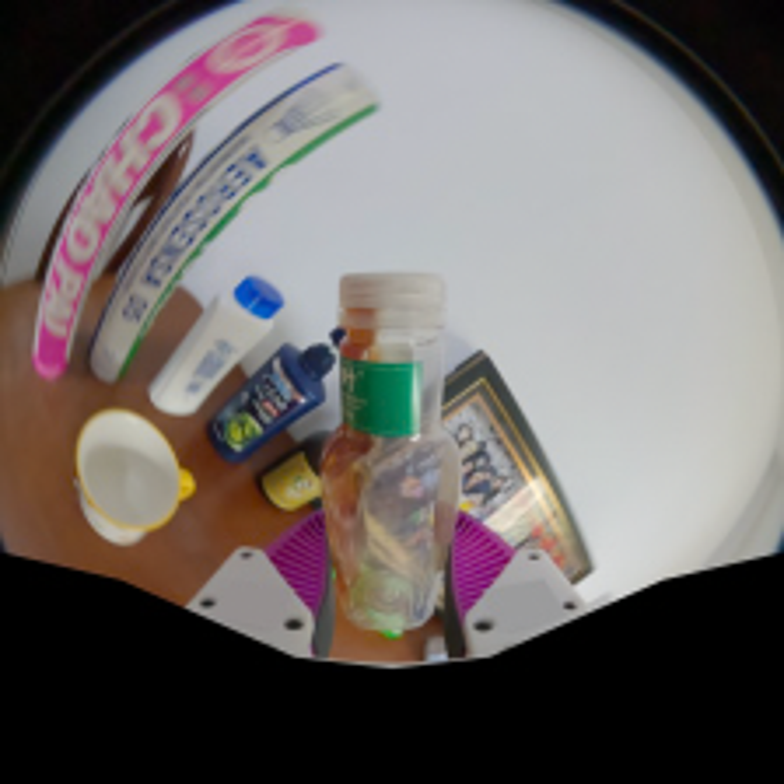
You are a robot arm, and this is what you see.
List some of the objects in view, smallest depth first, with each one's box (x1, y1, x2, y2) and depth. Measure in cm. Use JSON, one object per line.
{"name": "white bottle with blue cap", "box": [150, 276, 284, 416], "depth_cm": 25.9}
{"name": "dark blue bottle", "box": [206, 343, 336, 462], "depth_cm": 30.5}
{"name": "black framed picture box", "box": [444, 350, 592, 581], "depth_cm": 46.1}

